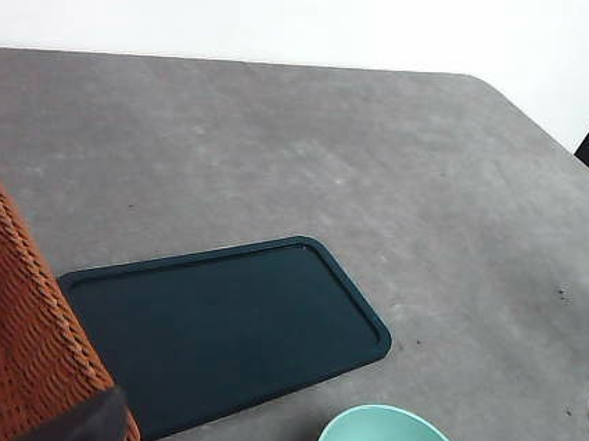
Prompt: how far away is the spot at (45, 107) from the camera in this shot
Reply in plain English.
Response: The estimated depth of the spot at (45, 107) from the camera is 707 mm.

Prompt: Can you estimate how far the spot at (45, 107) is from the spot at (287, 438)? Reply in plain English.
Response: The vector from the spot at (287, 438) to the spot at (45, 107) has a length of 446 mm.

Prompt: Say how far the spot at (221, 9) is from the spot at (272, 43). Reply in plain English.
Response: Measured point to point, the spot at (221, 9) and the spot at (272, 43) are 105 mm apart.

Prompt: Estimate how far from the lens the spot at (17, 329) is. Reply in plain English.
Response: From the lens, the spot at (17, 329) is about 451 mm away.

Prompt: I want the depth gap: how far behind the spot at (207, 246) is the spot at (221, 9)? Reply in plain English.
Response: Subtracting the depth of the spot at (207, 246) from that of the spot at (221, 9) gives 257 mm.

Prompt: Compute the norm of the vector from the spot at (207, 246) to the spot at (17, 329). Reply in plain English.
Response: The direct distance between the spot at (207, 246) and the spot at (17, 329) works out to 205 mm.

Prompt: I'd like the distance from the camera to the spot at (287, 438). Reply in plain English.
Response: The camera's distance to the spot at (287, 438) comes out to 482 mm.

